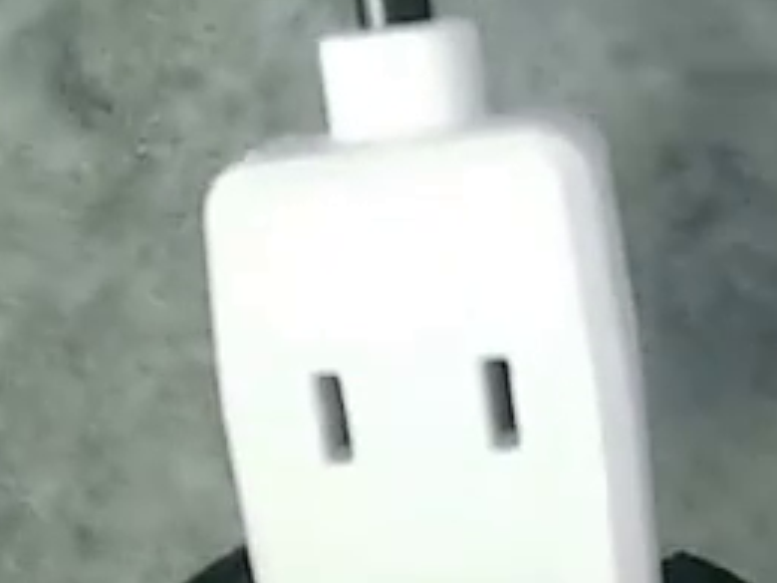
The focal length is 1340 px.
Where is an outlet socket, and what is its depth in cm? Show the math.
Position in the image: (428, 408)
Edge pixels: (238, 481), (645, 433)
Span in the image = √((645 − 238)² + (481 − 433)²) = 410 px
True span ≈ 3.3 cm
Depth = focal length × true span / span in the image = 1340 × 3.3 / 410 = 10.8 cm
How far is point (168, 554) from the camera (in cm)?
18.0
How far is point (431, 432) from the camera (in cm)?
10.6
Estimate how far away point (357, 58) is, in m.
0.100
